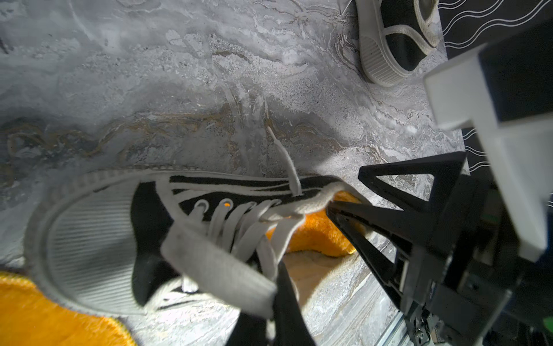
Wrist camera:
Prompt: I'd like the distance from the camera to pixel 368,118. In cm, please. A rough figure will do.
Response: It's 28 cm away.

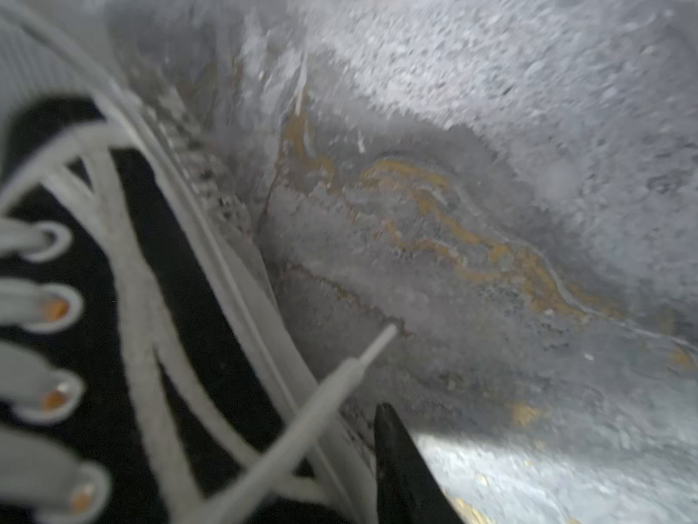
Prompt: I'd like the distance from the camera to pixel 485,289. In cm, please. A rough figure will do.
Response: It's 11 cm away.

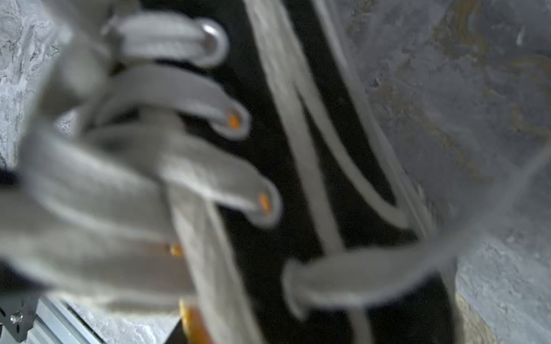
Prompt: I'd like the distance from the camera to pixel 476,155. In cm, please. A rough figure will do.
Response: It's 15 cm away.

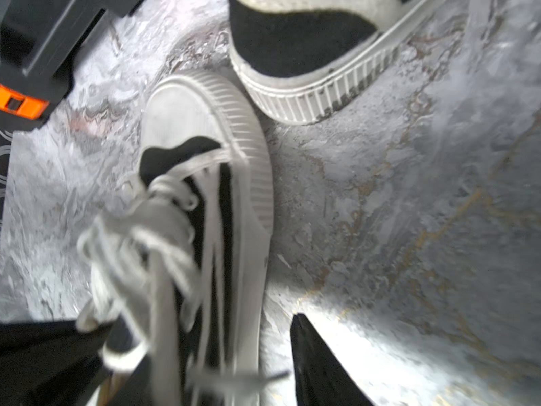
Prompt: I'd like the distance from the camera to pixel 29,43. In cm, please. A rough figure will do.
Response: It's 22 cm away.

